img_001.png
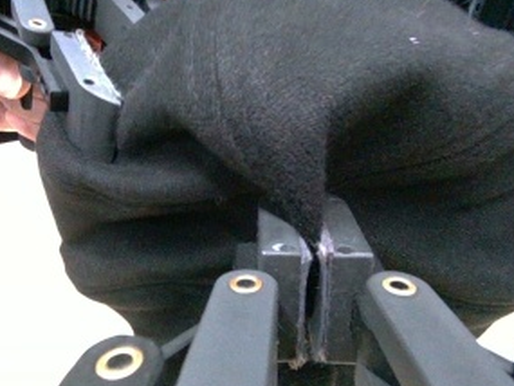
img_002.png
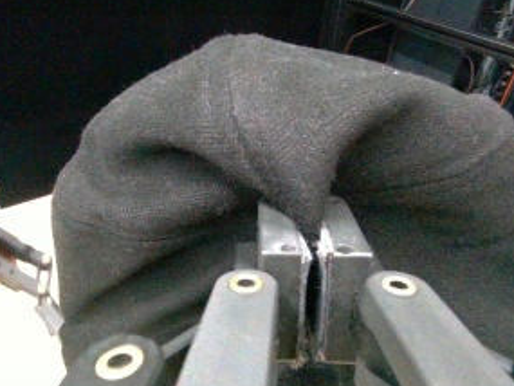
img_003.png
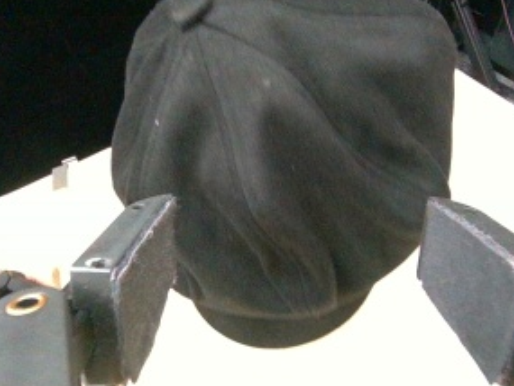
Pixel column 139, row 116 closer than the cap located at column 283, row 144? Nope.
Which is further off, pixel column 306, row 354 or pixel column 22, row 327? That's pixel column 306, row 354.
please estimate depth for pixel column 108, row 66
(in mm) Roughly 1008 mm from the viewpoint.
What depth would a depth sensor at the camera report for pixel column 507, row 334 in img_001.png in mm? The camera is 359 mm from pixel column 507, row 334 in img_001.png.
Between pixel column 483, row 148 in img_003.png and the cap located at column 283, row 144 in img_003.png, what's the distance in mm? Looks like 350 mm.
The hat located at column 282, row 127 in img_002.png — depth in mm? The depth is 86 mm.
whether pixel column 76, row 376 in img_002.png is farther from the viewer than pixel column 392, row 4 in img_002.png Nope.
